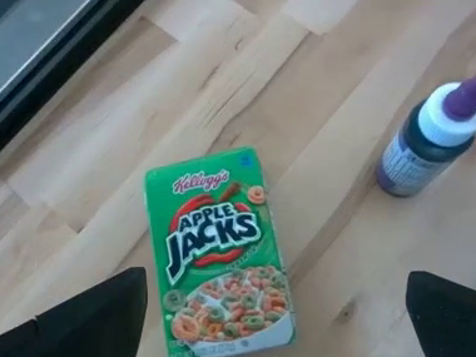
[request] What's the green packet's width? I need it in meters.
[reply] It's about 0.071 m across.
[request] What would the green packet measure tip to tip? I need it in meters.
[reply] I'd put the green packet at 0.118 m.
